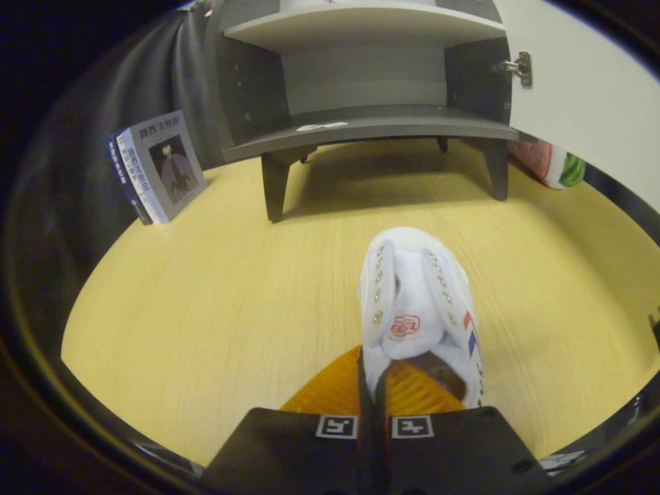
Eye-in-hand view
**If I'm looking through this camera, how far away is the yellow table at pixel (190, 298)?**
I'd say 0.245 metres.

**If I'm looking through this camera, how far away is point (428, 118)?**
I'd say 0.252 metres.

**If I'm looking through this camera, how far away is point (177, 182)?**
I'd say 0.434 metres.

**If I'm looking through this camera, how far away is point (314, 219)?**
I'd say 0.330 metres.

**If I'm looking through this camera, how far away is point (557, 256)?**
I'd say 0.184 metres.

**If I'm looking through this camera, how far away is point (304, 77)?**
I'd say 0.395 metres.

